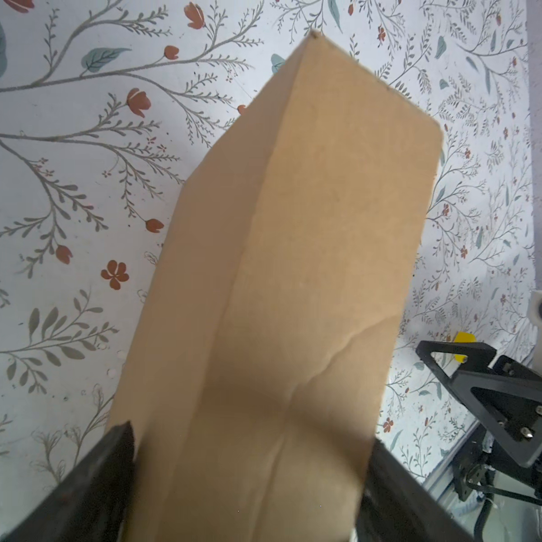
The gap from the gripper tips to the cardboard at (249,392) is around 39 mm.
